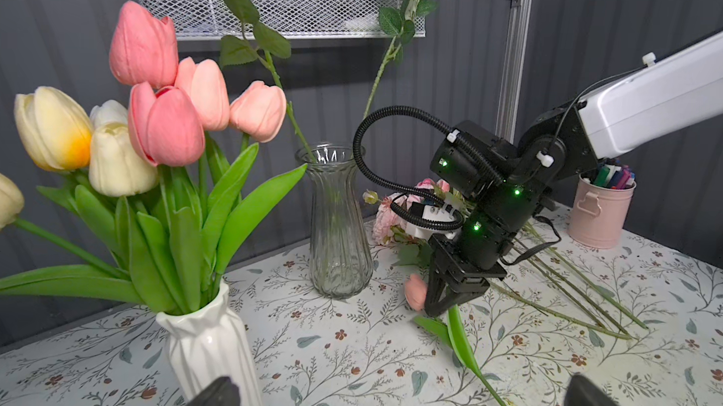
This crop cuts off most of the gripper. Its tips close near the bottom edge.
Prompt: Tell me whether the stem at <23, 222> sits left of the fingers. Yes or no?
Response: Yes

Prompt: Should the hand be moved left or right to match up with the pink tulip at <145, 36>?
Response: Left

Prompt: Please say if the white vase is on the left or right of the tool.
Response: Left

Prompt: Still short of the pink tulip at <145, 36> after the jaws advance 200 mm straight ahead? Yes or no?
Response: No

Prompt: Along the approach direction, how far is the white vase past the fingertips? Roughly is fine.
Response: 123 mm

